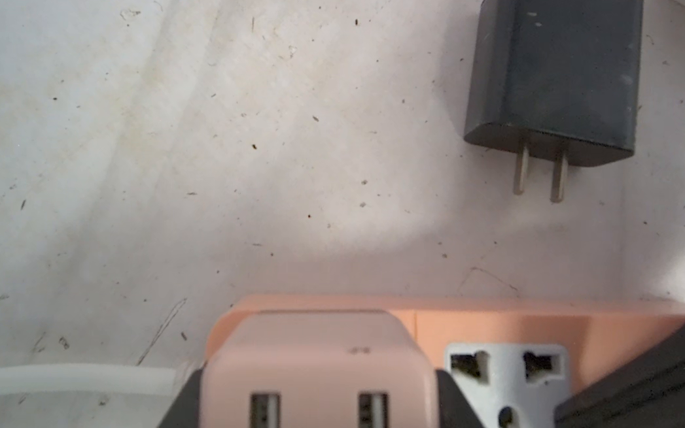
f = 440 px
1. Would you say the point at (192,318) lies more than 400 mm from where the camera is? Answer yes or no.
No
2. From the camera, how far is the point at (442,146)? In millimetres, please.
154 mm
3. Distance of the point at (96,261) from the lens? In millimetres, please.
149 mm
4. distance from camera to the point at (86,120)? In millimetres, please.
150 mm
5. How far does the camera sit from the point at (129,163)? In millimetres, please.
150 mm
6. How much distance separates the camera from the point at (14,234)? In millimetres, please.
148 mm
